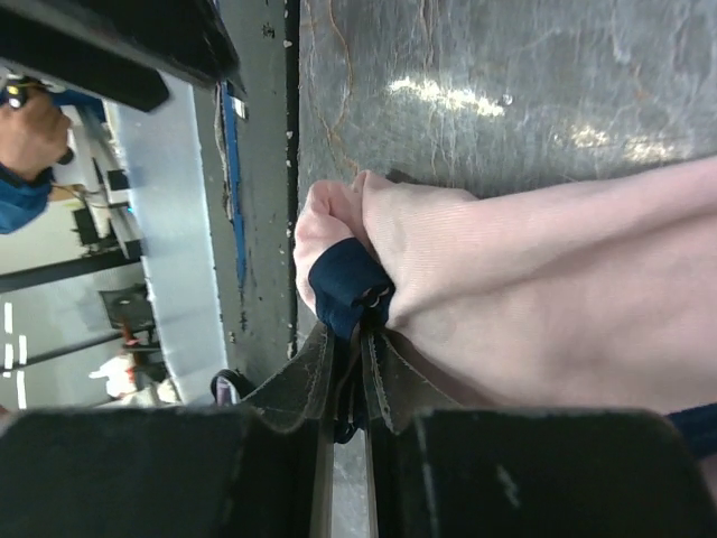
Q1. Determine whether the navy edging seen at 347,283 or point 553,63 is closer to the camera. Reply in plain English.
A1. Comparing how far the navy edging seen at 347,283 and point 553,63 are from the camera, the nearer is point 553,63.

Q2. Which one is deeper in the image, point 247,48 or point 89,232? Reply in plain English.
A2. Measured from the camera, the farther of point 89,232 and point 247,48 is point 89,232.

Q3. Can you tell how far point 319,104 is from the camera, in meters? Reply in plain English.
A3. Along the camera's viewing axis, point 319,104 is 0.149 m out.

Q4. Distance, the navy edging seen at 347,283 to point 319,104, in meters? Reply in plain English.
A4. The navy edging seen at 347,283 and point 319,104 are 0.070 m apart.

